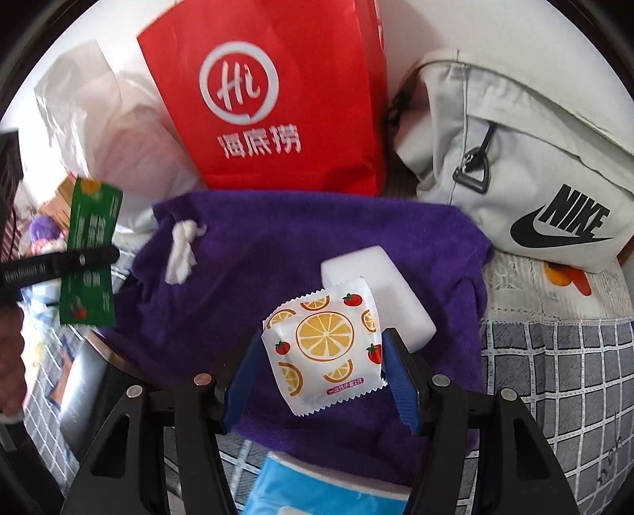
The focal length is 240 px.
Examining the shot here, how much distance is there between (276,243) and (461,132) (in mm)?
204

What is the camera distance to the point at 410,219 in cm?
20.3

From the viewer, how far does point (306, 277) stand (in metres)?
0.210

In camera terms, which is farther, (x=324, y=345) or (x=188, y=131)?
(x=188, y=131)

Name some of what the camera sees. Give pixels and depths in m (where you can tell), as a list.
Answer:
- grey checked blanket (555, 376)
- purple towel (301, 246): 0.232 m
- white fruit-print sachet (325, 349): 0.111 m
- white sponge block (380, 289): 0.158 m
- grey Nike pouch (527, 170)
- knotted white wad (182, 254): 0.242 m

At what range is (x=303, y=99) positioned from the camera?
0.164 meters

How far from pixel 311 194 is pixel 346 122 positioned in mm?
80

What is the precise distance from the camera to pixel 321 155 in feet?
0.675

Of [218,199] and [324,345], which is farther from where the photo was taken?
[218,199]

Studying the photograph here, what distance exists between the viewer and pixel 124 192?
0.749ft

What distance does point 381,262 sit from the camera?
17.2cm

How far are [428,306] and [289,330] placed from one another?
0.114 meters

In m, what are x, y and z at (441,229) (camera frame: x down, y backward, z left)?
(-0.035, -0.189, -0.102)

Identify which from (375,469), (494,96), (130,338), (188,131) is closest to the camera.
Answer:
(375,469)

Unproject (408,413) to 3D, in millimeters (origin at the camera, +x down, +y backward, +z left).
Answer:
(49, -69, -29)

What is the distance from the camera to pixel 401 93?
0.201 m

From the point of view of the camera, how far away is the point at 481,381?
0.376 feet

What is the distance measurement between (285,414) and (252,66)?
270 millimetres
